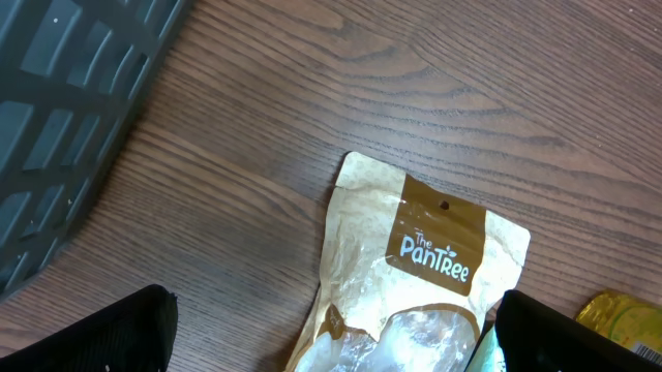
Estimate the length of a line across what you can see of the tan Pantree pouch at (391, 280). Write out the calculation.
Real span ~ 12.3 cm
Edges: (321, 262), (490, 306)
Span in pixels = sqrt((490 - 321)**2 + (306 - 262)**2) = 175 px
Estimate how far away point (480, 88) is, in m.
0.24
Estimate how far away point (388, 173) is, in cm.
23.3
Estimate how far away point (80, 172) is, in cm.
18.7
